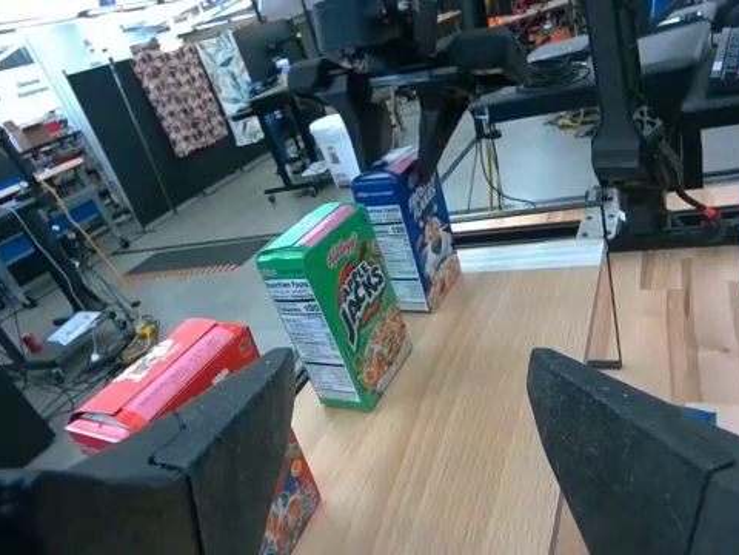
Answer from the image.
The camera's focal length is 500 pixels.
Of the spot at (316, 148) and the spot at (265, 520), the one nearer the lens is the spot at (265, 520).
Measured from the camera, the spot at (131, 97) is 4.94 metres away.
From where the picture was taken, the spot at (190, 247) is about 4.21 metres away.
